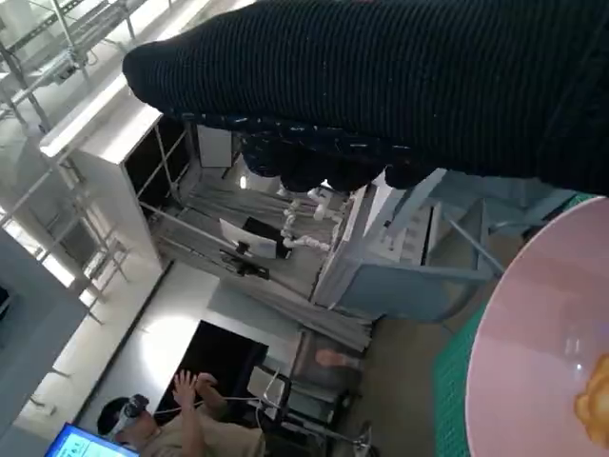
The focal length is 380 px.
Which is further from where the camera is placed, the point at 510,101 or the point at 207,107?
the point at 207,107

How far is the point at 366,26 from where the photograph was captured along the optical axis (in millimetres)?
68

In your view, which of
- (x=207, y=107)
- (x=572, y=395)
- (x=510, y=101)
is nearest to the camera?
(x=510, y=101)

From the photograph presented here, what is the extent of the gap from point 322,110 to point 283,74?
0.41 inches

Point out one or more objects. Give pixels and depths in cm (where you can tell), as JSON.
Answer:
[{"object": "person", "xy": [193, 433]}, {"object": "glove", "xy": [381, 86], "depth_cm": 6.8}]

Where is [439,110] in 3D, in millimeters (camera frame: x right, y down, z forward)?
(23, -20, 65)

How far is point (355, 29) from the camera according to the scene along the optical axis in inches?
2.73

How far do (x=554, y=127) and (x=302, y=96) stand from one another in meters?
0.04

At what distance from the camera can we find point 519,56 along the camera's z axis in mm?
58

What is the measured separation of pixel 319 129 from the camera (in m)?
0.08

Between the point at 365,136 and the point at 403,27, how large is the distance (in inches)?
0.77

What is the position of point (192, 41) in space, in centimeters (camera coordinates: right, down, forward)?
(-2.4, -4.0, 8.1)

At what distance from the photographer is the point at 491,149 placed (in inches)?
2.52

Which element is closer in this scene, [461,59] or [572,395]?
[461,59]

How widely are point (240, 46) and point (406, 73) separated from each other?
1.32 inches

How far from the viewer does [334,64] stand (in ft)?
0.23

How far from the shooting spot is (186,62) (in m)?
0.08

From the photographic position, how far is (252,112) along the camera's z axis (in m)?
0.08
